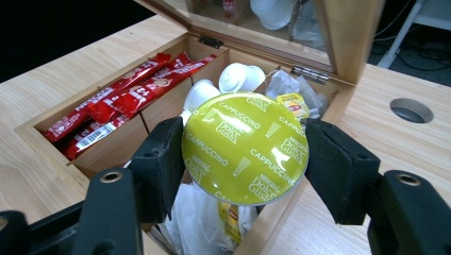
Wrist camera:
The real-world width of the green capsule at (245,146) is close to 0.047 meters.
